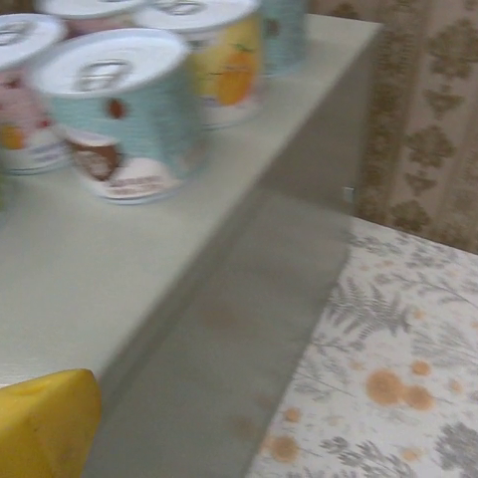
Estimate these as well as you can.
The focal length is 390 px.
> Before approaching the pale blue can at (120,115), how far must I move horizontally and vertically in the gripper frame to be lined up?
Left 7.5 centimeters / up 4.9 centimeters
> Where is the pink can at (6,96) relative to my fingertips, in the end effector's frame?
Left 14.3 centimeters / up 5.5 centimeters / forward 14.0 centimeters
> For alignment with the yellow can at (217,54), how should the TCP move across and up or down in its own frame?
Left 4.0 centimeters / up 7.4 centimeters
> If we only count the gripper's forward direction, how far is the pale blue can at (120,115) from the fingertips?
11.0 centimeters
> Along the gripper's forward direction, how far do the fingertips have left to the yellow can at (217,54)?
17.6 centimeters
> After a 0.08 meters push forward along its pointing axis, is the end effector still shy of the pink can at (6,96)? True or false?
True
